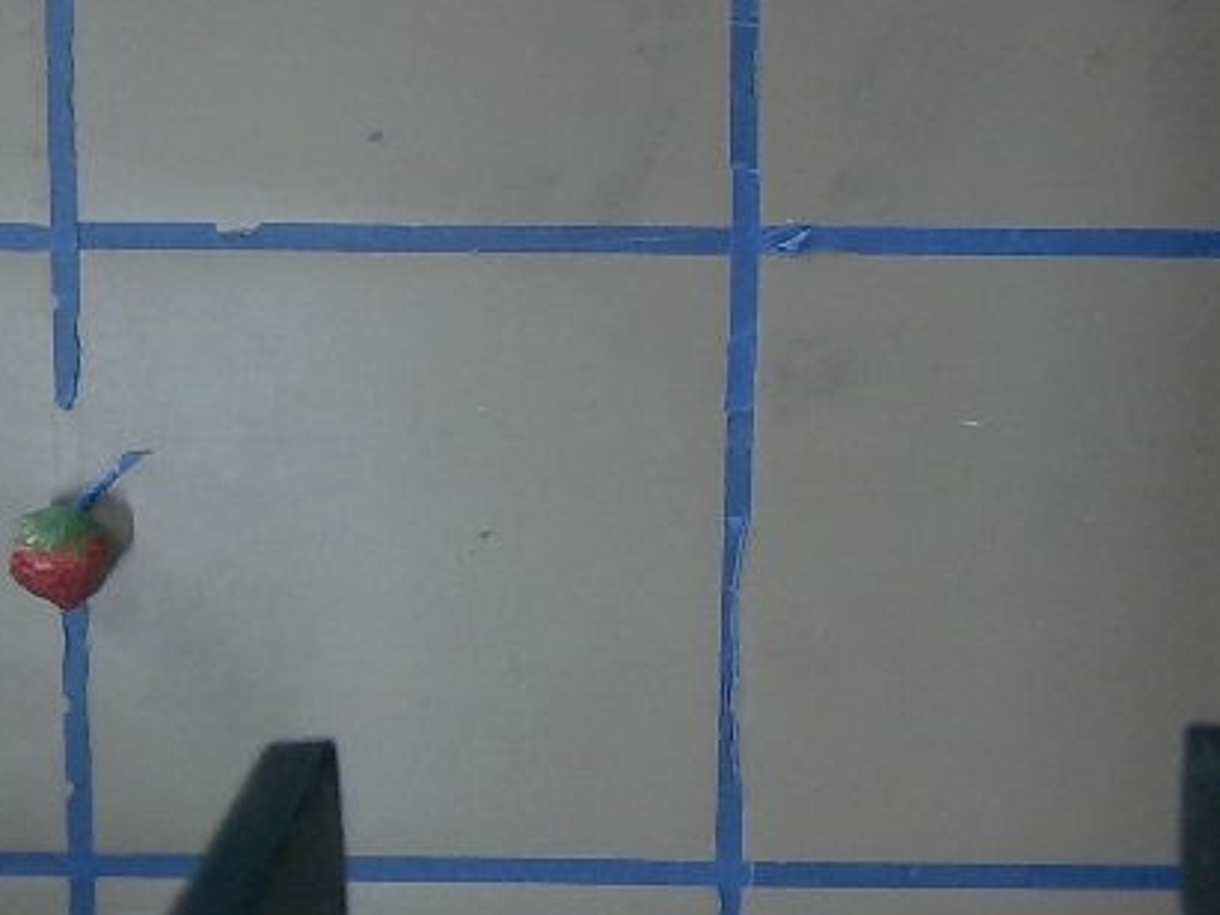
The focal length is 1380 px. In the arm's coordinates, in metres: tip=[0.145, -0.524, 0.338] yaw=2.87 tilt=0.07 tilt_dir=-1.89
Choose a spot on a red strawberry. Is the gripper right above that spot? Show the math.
Red strawberry: at (66, 548)
Where the gripper would land: (690, 400)
Gap right in the image ≈ -0.219 m
Gap up in the image ≈ -0.043 m
Image right, in the arm's axes = (cos(yaw), sin(yaw)) = (cos(2.87), sin(2.87)) = (-0.963, 0.268)
Image up, in the arm's axes = (-sin(yaw), cos(yaw)) = (-0.268, -0.963)
Move = gap right * image right + gap up * image up = -0.219 * (-0.963, 0.268) + (-0.043) * (-0.268, -0.963) = (0.222, -0.017) m
Target = tip + move = (0.145, -0.524) + (0.222, -0.017) = (0.367, -0.541) m
Length of the move = sqrt(0.222^2 + (-0.017)^2) = 0.223 m
Lined up (within 0.02 m)? 0.223 >= 0.02, so no
